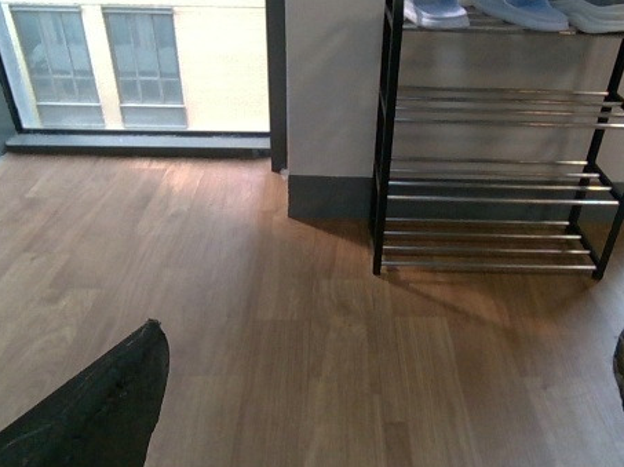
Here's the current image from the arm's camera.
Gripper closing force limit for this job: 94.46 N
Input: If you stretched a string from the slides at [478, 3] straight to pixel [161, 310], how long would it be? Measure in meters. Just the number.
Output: 0.822
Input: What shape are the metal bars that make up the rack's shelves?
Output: They are long, thin, straight rods.
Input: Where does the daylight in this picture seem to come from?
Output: It seems to come in through the window at the upper left.
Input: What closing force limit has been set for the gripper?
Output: The gripper's closing force limit is 94.46 N.
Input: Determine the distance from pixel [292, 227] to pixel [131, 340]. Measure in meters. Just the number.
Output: 1.232
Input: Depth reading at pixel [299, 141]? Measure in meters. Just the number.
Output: 1.225
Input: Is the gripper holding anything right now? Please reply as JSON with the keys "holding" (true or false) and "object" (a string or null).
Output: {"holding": false, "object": null}
